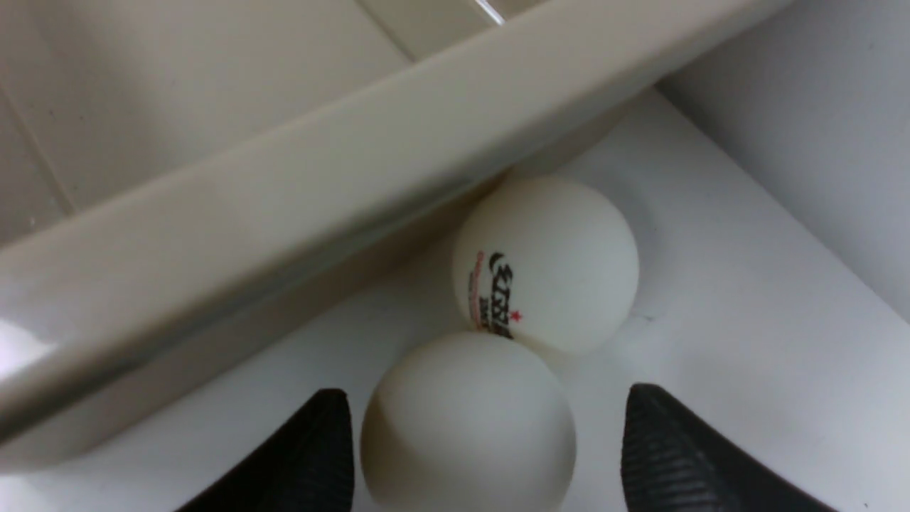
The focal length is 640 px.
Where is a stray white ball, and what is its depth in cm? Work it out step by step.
Pixel: (469, 424)
Edges: (363, 422), (573, 422)
Size in the image = 573 - 363 = 210 px
Actual size ≈ 3.6 cm
Depth = focal length * actual size / size in the image = 640 * 3.6 / 210 = 11.0 cm
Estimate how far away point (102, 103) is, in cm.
16.4
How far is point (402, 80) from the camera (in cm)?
6.5
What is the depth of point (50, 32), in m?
0.173
